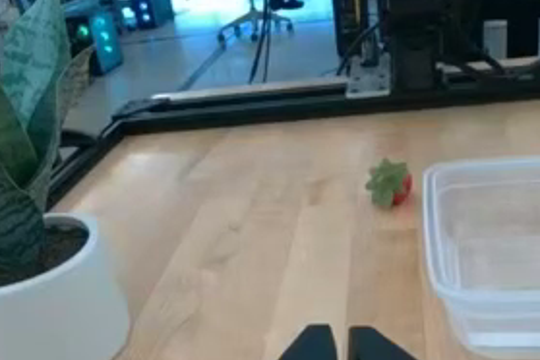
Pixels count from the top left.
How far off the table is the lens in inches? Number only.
9.5

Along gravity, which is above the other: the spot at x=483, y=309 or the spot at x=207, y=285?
spot at x=483, y=309

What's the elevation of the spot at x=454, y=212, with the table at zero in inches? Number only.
0.9

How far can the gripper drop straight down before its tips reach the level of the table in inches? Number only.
6.7

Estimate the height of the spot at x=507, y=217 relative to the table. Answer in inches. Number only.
0.6

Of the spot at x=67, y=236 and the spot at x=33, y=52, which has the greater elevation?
spot at x=33, y=52

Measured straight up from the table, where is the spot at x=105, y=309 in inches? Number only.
1.3

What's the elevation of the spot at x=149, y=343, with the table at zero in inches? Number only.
0.0

